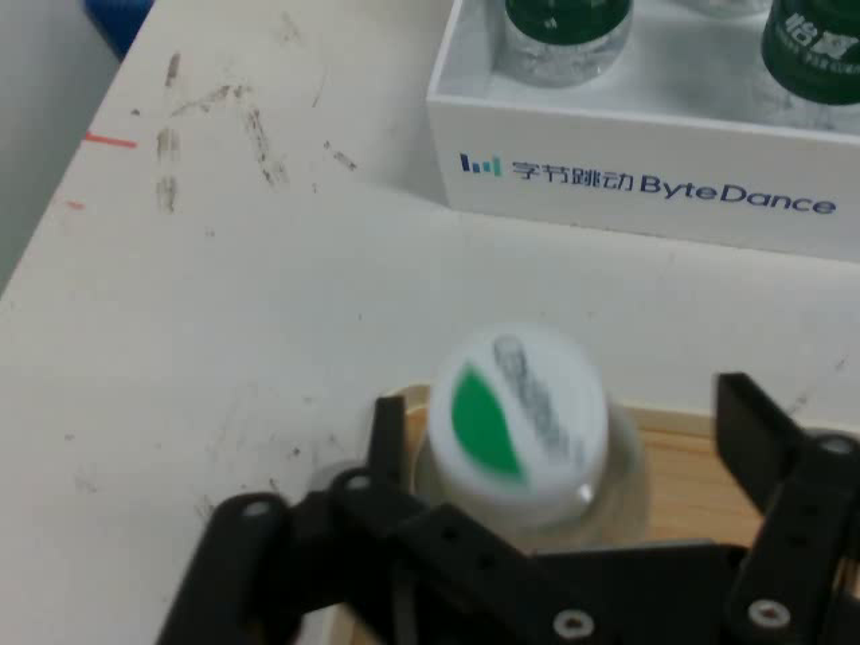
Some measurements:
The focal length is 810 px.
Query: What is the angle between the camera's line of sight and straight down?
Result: ~26 deg
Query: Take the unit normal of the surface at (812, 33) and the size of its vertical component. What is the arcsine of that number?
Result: ~1 deg
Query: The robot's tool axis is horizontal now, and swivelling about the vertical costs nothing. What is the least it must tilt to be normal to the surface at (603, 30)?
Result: ~3 deg
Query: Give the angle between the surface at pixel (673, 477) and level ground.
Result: ~8 deg
